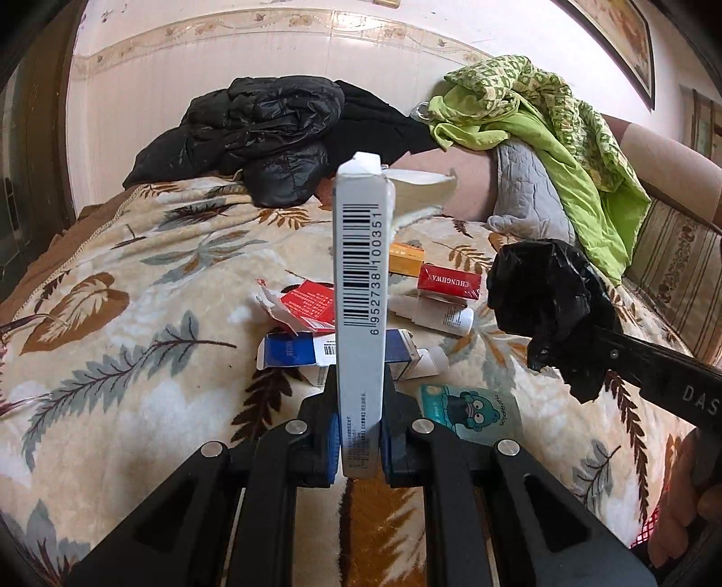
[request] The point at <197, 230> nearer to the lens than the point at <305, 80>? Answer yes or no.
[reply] Yes
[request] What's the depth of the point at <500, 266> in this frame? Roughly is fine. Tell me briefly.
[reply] 13 cm.
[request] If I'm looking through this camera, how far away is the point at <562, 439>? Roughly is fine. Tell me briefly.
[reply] Approximately 17 cm.
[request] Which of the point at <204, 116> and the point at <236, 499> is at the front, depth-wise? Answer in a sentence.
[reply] It looks like the point at <236, 499> is nearer.
